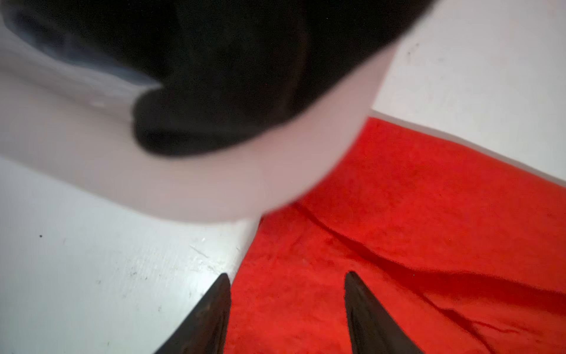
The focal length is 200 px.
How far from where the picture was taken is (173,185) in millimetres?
145

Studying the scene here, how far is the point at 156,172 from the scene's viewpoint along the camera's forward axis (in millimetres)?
144

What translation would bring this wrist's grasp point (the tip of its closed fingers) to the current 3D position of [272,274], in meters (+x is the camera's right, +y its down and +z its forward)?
(-0.007, 0.018, 0.050)

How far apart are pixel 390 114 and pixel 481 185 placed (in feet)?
0.271

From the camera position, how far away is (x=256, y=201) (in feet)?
0.479

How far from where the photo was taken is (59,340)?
0.484 ft

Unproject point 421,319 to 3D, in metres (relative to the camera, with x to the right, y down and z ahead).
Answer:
(0.102, 0.100, 0.146)

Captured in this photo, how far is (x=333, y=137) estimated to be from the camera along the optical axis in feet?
0.476

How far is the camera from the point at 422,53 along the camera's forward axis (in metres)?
0.144

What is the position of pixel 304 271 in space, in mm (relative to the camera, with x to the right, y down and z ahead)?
(15, 67, 144)

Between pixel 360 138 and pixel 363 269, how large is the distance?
0.294 feet

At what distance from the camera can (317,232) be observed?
0.145 metres

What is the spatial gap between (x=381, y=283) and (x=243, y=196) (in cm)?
11.8

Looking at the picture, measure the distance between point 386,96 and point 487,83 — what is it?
76mm

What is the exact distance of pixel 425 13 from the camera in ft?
0.469

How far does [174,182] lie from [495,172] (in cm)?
23.6

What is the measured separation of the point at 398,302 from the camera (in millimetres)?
145

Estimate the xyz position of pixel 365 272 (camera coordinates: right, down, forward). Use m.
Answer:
(0.060, 0.068, 0.145)

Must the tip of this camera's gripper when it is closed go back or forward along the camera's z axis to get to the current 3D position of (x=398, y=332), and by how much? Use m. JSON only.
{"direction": "back", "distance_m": 0.033}

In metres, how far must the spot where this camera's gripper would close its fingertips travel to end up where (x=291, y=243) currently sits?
0.050

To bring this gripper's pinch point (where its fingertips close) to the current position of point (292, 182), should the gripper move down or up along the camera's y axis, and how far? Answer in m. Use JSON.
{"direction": "up", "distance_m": 0.045}

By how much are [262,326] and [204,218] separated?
0.279 ft
